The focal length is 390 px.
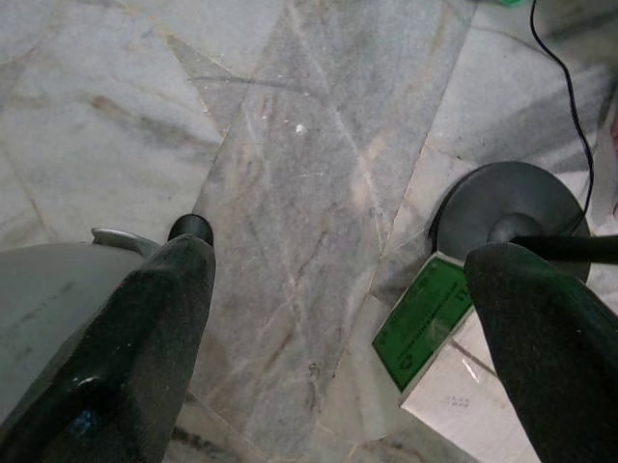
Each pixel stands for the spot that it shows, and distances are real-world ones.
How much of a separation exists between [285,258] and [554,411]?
578mm

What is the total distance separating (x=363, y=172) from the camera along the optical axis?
0.662m

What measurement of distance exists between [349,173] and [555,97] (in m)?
0.436

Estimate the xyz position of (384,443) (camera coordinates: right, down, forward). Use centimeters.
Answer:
(13.0, 37.5, 66.5)

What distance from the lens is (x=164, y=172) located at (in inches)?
24.29

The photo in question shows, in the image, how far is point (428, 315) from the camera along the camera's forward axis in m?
0.551

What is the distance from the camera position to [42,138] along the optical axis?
0.595m

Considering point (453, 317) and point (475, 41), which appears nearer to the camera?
point (453, 317)

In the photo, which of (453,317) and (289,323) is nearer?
(453,317)

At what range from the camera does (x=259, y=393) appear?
633mm

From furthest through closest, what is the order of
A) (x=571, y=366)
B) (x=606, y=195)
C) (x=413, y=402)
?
(x=606, y=195)
(x=413, y=402)
(x=571, y=366)

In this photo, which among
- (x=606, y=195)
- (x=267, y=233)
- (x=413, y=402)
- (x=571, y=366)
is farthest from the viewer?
(x=606, y=195)

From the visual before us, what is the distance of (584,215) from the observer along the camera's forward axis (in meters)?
0.703

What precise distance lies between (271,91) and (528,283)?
624 mm

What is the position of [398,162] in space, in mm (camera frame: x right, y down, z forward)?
(155, -112, 672)

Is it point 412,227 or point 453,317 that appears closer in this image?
point 453,317

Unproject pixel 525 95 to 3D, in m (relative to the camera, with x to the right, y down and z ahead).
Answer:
(0.406, -0.246, 0.720)

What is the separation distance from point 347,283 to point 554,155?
1.530ft

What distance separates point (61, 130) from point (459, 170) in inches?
26.17

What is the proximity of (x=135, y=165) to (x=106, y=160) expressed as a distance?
0.045 m

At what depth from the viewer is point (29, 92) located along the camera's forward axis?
59.3 centimetres

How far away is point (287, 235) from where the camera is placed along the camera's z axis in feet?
2.101

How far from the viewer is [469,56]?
704 mm
